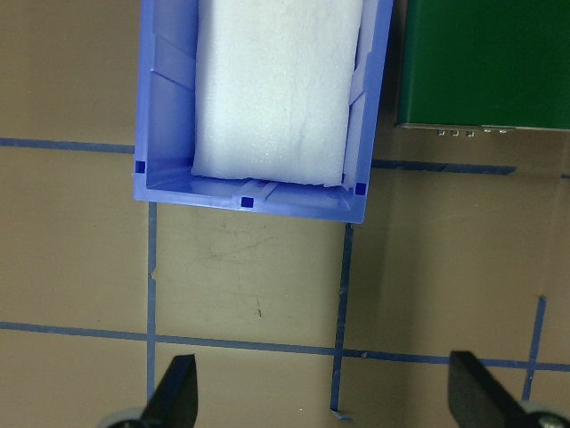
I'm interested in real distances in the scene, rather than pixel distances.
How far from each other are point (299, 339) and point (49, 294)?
1.064 ft

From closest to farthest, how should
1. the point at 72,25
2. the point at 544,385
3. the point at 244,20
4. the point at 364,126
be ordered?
the point at 364,126 → the point at 244,20 → the point at 72,25 → the point at 544,385

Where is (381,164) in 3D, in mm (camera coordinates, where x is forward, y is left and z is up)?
(481, -110, 59)

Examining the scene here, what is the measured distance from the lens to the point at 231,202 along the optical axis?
0.35 metres

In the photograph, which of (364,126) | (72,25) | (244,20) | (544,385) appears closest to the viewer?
(364,126)

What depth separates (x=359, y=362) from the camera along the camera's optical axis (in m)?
0.52

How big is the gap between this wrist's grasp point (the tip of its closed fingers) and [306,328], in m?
0.37

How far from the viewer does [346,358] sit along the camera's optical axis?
0.52 metres

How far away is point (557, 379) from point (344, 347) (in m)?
0.27

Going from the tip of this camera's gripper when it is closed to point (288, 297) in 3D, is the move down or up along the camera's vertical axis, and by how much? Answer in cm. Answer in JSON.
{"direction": "down", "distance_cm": 4.4}

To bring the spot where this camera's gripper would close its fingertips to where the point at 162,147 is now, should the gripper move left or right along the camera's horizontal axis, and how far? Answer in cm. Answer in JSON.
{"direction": "left", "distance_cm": 12.8}

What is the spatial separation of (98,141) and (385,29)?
34.9 centimetres

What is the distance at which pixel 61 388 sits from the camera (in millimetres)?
548

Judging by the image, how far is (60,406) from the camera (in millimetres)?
553

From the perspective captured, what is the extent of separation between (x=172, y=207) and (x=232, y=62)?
0.18 meters

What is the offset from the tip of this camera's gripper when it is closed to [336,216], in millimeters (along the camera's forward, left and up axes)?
(191, -29, 57)

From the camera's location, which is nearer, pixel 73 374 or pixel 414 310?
pixel 414 310

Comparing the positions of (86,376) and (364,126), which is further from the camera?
(86,376)

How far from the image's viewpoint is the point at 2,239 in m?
0.52

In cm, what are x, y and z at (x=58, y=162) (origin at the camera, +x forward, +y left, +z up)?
(49.9, 27.7, 6.4)

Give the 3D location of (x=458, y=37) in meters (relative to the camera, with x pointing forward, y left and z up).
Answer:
(0.389, -0.161, 0.168)

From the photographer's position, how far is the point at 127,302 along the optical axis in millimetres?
524

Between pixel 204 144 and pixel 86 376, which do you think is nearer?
pixel 204 144

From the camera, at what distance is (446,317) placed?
50.7 cm

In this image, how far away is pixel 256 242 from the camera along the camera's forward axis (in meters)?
0.50

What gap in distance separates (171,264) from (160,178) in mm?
161

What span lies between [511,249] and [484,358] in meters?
0.14
